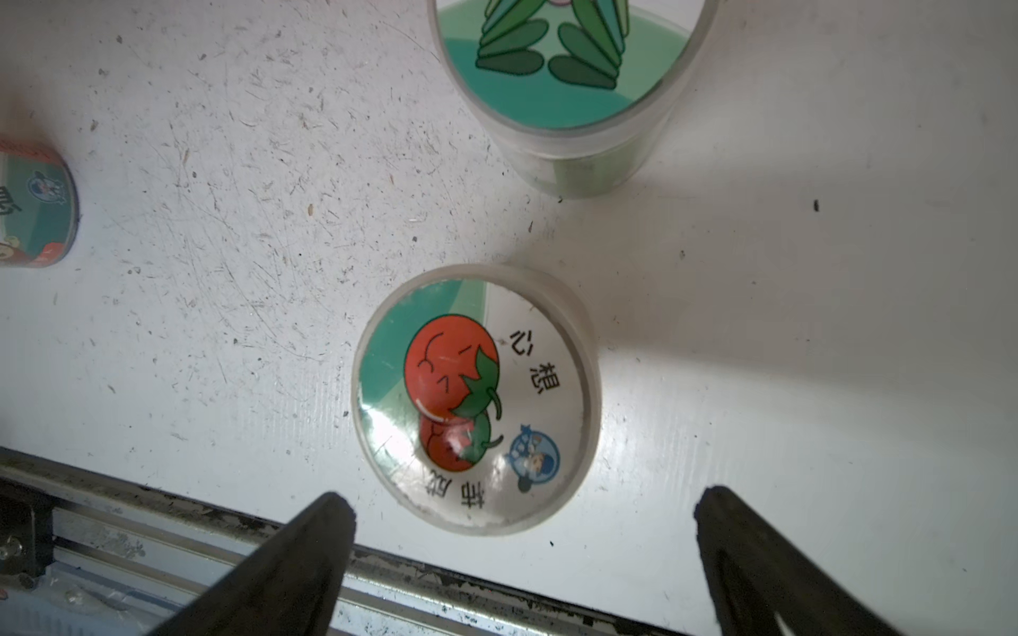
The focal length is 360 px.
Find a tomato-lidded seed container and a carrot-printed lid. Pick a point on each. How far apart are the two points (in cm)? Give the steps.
Tomato-lidded seed container: at (475, 409), depth ≈ 11.1 cm
Carrot-printed lid: at (560, 62), depth ≈ 10.2 cm
Gap across the image ≈ 9.8 cm
Depth gap = 11.1 - 10.2 = 0.9 cm
Distance = √(gap across the image² + depth gap²) = √(9.8² + 0.9²) = 9.8 cm
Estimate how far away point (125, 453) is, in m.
0.255
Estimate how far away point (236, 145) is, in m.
0.219
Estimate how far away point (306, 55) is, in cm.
20.6
